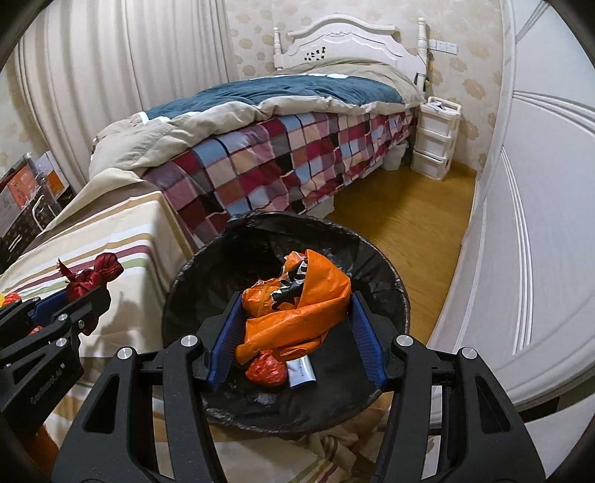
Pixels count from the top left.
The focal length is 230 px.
Going straight from the crumpled orange plastic bag at pixel (298, 308) to the black-lined trash bin at pixel (389, 294) covers 17 cm.
Seen from the camera, the spot at pixel (250, 121) lies at a depth of 52 cm.
The spot at pixel (257, 116) lies at roughly 53 cm from the camera.
From the viewpoint of this photo, the black-lined trash bin at pixel (389, 294) is 23 cm away.
In camera coordinates, the crumpled orange plastic bag at pixel (298, 308) has a depth of 10 cm.
The spot at pixel (204, 255) lies at a distance from the spot at pixel (250, 121) of about 40 cm.
From where the picture was taken, the spot at pixel (457, 350) is about 35 cm away.
